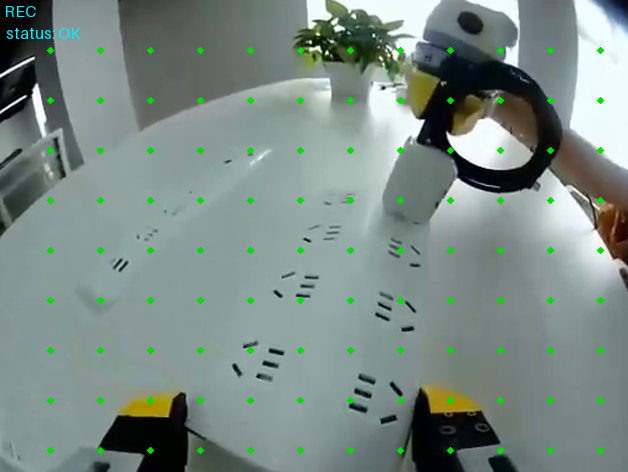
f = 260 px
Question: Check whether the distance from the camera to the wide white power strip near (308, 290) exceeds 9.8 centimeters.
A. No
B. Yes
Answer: B.

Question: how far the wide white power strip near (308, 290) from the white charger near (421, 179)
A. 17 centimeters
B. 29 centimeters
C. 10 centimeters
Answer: C.

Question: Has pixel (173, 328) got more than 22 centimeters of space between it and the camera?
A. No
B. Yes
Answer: A.

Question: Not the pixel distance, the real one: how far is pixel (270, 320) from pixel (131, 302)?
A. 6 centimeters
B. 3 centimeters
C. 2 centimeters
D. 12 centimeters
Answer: D.

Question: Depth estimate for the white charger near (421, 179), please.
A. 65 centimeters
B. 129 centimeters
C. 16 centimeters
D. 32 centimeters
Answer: C.

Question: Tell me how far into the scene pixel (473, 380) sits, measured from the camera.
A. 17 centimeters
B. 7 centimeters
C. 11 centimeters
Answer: C.

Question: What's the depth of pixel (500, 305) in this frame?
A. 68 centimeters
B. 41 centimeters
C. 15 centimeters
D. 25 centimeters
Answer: C.

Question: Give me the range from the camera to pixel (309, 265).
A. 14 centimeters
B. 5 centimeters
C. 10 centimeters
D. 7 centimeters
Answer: A.

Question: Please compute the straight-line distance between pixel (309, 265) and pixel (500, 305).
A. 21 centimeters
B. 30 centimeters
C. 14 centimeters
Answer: C.

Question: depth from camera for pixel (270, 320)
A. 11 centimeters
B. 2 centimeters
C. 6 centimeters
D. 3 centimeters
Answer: A.

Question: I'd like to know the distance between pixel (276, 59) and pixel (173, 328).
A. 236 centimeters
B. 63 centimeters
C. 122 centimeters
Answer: A.

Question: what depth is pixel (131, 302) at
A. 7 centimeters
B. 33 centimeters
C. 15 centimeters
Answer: C.

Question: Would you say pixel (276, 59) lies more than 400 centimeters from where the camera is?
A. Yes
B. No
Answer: B.

